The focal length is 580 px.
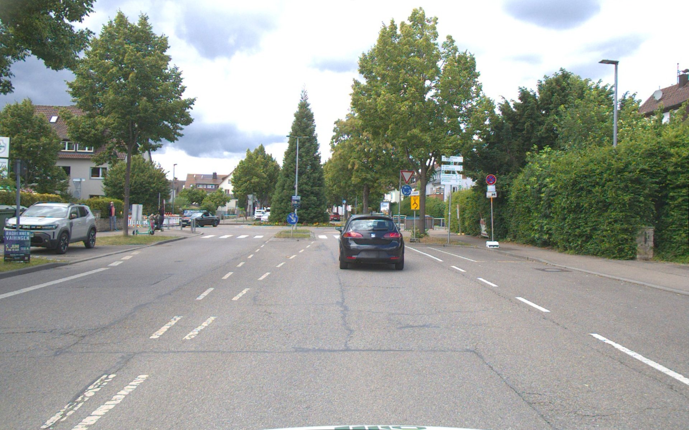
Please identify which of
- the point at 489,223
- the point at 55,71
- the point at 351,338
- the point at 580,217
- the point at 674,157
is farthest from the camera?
the point at 489,223

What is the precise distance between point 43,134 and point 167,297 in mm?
54601

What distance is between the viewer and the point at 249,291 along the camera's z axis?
11041 millimetres

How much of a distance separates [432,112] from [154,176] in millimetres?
40682

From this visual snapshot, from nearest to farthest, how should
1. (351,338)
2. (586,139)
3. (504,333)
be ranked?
(351,338) → (504,333) → (586,139)

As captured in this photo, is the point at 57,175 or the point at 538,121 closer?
the point at 538,121

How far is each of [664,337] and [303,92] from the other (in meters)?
50.4

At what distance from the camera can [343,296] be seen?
10528 millimetres

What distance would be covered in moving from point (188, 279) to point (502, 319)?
733 centimetres

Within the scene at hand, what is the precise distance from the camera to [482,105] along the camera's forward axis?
28419mm

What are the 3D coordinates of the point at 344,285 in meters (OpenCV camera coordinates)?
(-0.12, 1.48, 12.11)

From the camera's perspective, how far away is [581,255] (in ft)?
64.3

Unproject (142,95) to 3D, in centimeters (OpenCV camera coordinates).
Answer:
(-964, -515, 2692)

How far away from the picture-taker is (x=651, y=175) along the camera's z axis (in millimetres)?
17545

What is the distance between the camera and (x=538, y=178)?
22705 millimetres

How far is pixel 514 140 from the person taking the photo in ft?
91.7

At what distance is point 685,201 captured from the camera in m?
17.2

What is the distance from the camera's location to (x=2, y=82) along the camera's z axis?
48.7 ft

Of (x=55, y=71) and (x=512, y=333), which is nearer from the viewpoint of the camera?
(x=512, y=333)

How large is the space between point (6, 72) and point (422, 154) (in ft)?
56.7

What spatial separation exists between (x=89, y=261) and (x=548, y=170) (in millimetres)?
16264

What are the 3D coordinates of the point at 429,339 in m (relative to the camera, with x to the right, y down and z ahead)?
(0.98, 1.50, 7.11)

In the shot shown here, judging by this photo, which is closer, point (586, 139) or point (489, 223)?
point (586, 139)
